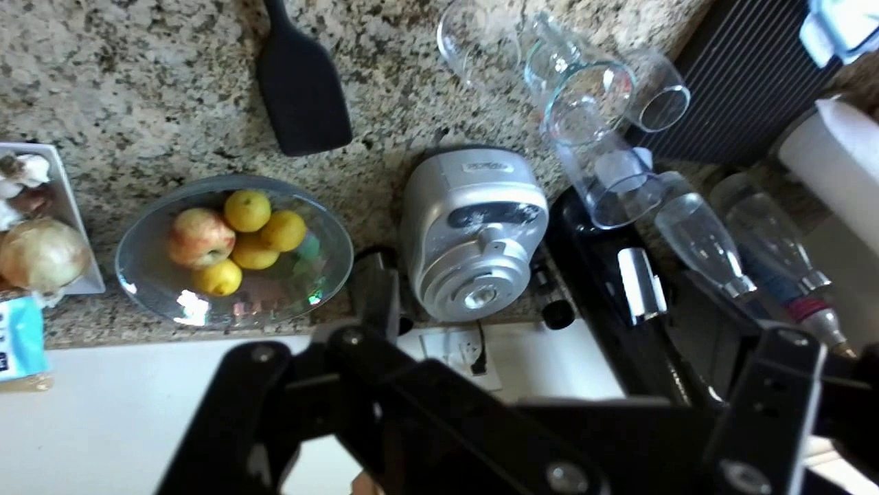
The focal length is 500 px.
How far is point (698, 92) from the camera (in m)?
0.775
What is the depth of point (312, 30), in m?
0.571
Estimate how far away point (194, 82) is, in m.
0.578
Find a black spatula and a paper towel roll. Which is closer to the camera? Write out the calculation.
Black spatula: pixel (300, 88), depth ≈ 60.4 cm
Paper towel roll: pixel (828, 152), depth ≈ 86.3 cm
Comparison: 60.4 < 86.3
Answer: black spatula
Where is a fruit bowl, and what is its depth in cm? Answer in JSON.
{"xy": [282, 291], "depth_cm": 74.6}
